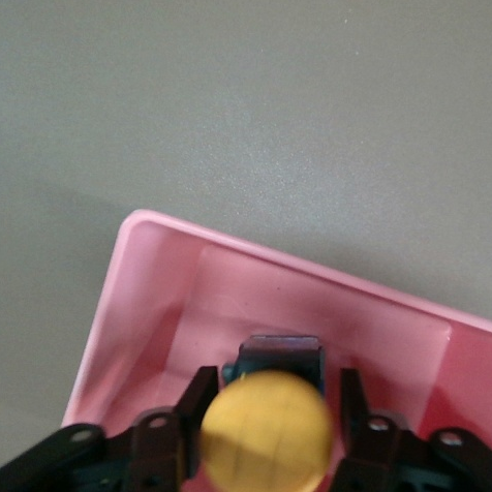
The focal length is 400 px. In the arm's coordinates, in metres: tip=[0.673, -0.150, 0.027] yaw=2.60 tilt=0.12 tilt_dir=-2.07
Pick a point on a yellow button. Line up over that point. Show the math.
Yellow button: at (268, 430)
Where the gripper would land: (281, 391)
Gap right in the image ≈ -0.001 m
Gap up in the image ≈ 0.005 m (as if seen from straight overhead; perspective puts the point's pixel below the landing spot)
Image right, in the arm's axes = (cos(yaw), sin(yaw)) = (cos(2.60), sin(2.60)) = (-0.857, 0.516)
Image up, in the arm's axes = (-sin(yaw), cos(yaw)) = (-0.516, -0.857)
Move = gap right · image right + gap up · image up = -0.001 · (-0.857, 0.516) + 0.005 · (-0.516, -0.857) = (-0.002, -0.005) m
Goal = tip + move = (0.673, -0.150) + (-0.002, -0.005) = (0.671, -0.155) m
Length of the move = √((-0.002)² + (-0.005)²) = 0.005 m
Lined up to begin with (within 0.02 m)? 0.005 < 0.02, so yes
